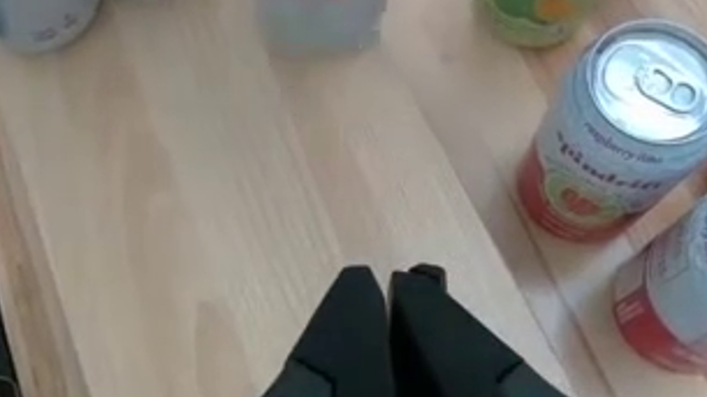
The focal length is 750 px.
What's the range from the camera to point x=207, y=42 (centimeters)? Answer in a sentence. The distance from the camera to point x=207, y=42 comes out to 39.4 centimetres.
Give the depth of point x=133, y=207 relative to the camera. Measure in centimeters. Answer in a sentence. From the viewpoint of this photo, point x=133, y=207 is 36.3 centimetres away.
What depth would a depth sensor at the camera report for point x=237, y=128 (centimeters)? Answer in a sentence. Point x=237, y=128 sits 37.7 centimetres from the camera.
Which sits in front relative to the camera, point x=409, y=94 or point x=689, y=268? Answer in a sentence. When point x=409, y=94 and point x=689, y=268 are compared by distance to the camera, the closer is point x=689, y=268.
